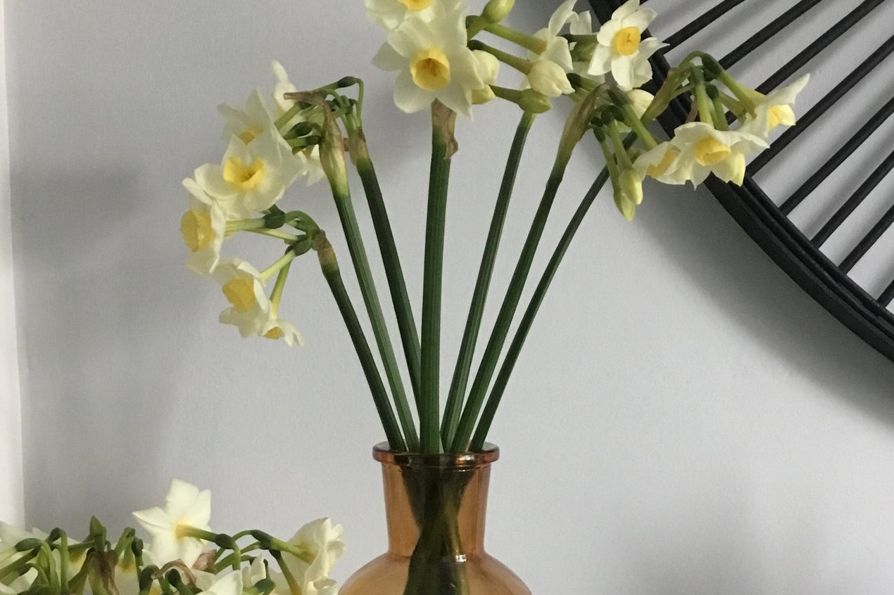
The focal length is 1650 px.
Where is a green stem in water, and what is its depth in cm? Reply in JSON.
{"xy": [436, 275], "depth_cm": 63.5}
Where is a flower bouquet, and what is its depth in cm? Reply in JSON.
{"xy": [434, 574], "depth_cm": 65.0}
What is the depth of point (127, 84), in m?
0.74
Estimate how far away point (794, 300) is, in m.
0.76
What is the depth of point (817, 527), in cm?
78.2
